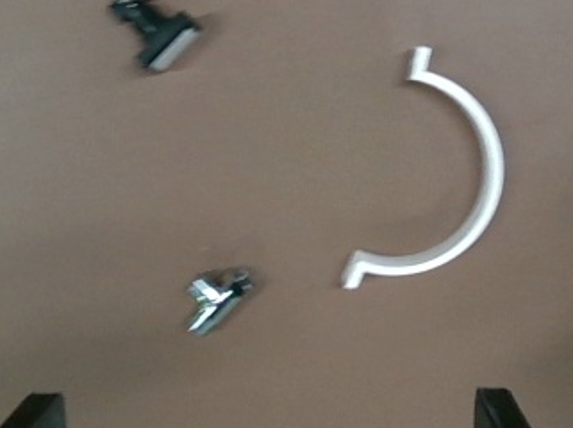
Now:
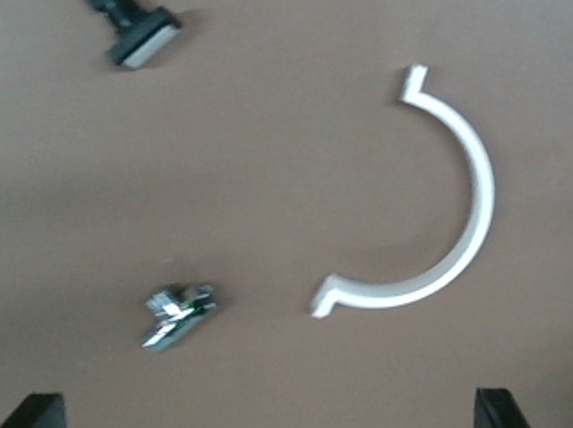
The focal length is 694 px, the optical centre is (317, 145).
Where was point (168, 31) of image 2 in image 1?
[190, 34]
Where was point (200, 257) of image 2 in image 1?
[235, 242]
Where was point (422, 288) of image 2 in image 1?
[444, 253]
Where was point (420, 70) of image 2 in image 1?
[424, 51]
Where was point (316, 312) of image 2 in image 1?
[347, 285]
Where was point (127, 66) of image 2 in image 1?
[154, 69]
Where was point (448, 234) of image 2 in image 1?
[464, 201]
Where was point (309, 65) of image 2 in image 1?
[321, 54]
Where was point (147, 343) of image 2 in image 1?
[190, 328]
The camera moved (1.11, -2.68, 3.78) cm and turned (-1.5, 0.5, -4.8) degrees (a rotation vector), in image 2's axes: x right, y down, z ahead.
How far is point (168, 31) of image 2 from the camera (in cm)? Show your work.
In image 1: (190, 34)
Lens distortion: small
Without the rotation = (190, 34) rotated by (1.5, -0.5, 4.8) degrees = (194, 5)
Parallax in x = 194 - 168 = 26 px
Pixels from centre = 194 - 317 = -123 px
Depth = (focal length * move right - pixels from centre * move ahead) / parallax = (694 * 1.11 - (-123) * 3.78) / 26 = (770.34 - (-464.94)) / 26 = 1235.28 / 26 = 47.5 cm
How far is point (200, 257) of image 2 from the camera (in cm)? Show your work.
In image 1: (235, 242)
Lens distortion: small
Without the rotation = (235, 242) rotated by (1.5, -0.5, 4.8) degrees = (222, 216)
Parallax in y = 216 - 257 = -41 px
Pixels from centre = 216 - 145 = 71 px
Depth = (focal length * move down - pixels from centre * move ahead) / parallax = (694 * (-2.68) - 71 * 3.78) / (-41) = (-1859.92 - 268.38) / (-41) = -2128.3 / (-41) = 51.9 cm
